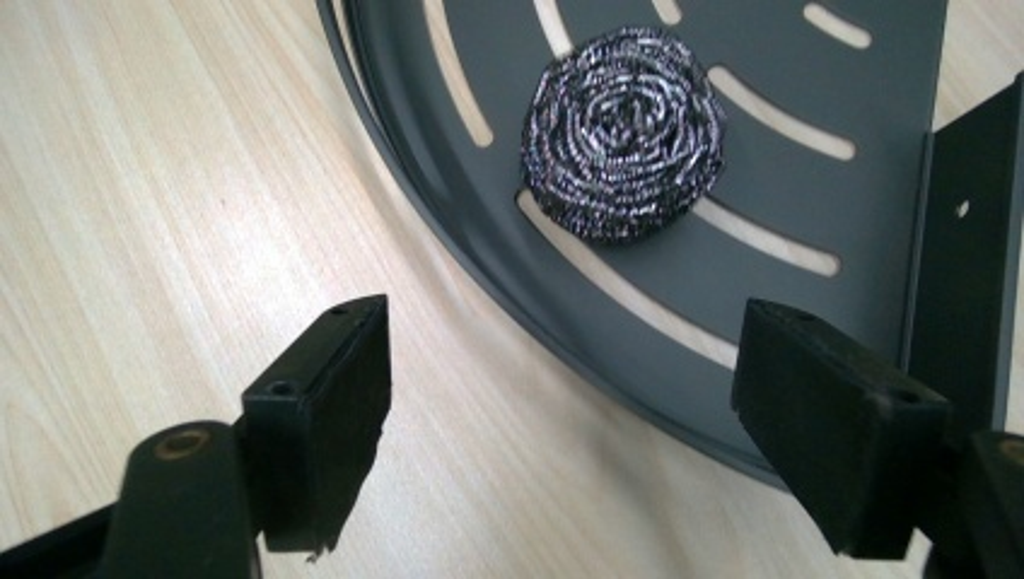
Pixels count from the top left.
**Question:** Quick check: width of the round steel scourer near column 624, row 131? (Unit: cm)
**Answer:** 6

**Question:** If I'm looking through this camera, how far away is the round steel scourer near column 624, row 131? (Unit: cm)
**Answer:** 14

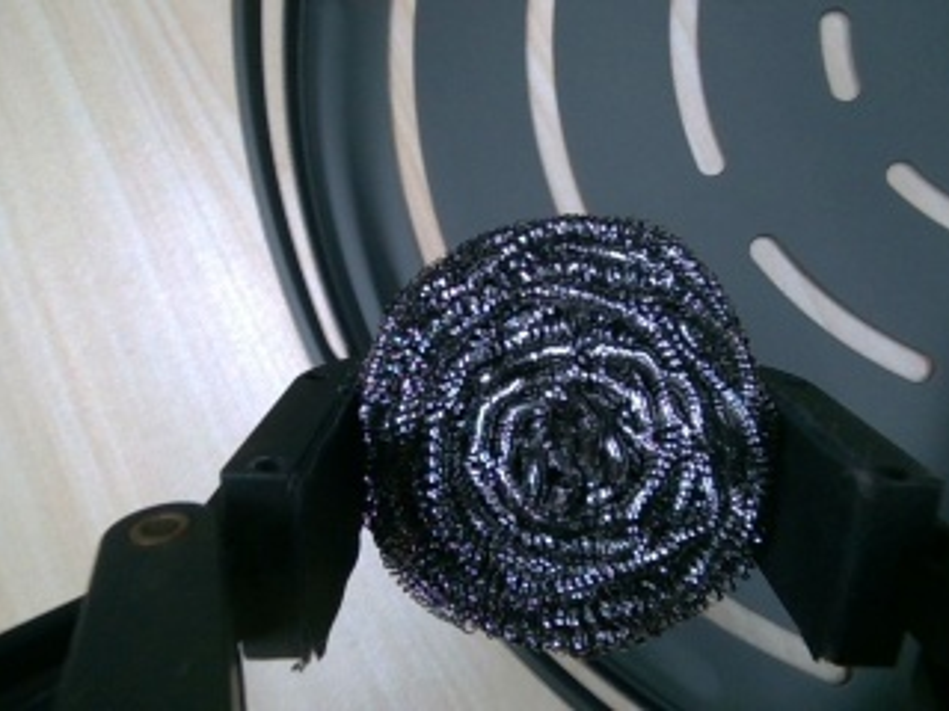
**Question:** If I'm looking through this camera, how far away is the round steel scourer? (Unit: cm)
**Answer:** 7

